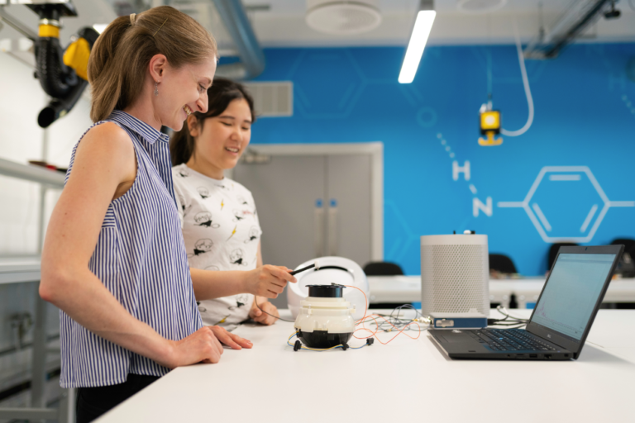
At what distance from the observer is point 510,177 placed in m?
4.67

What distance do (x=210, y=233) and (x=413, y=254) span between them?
3.57m

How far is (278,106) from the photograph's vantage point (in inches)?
188

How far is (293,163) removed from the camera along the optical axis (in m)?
4.67

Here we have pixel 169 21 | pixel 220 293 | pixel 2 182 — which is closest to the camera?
pixel 169 21

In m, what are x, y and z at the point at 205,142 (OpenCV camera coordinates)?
(-0.38, -0.24, 1.49)

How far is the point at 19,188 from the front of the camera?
2.55 metres

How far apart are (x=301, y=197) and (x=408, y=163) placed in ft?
3.95

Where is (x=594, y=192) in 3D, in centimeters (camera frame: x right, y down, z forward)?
(295, -21, 465)

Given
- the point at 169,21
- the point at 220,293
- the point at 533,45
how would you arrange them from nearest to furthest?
the point at 169,21
the point at 220,293
the point at 533,45

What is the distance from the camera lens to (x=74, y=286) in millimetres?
690

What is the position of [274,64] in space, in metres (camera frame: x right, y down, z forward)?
(-0.48, -1.64, 4.86)

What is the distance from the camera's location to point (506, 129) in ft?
15.4

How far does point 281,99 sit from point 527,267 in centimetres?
317

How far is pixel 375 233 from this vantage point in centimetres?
458

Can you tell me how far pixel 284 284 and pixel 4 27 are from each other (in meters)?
2.37

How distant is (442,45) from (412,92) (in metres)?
0.62

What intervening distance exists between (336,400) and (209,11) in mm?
3275

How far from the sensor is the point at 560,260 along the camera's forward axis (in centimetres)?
120

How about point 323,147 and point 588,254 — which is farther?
point 323,147

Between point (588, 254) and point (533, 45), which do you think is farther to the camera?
point (533, 45)

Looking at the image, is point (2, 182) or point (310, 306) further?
point (2, 182)

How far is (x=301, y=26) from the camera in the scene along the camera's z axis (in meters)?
4.67
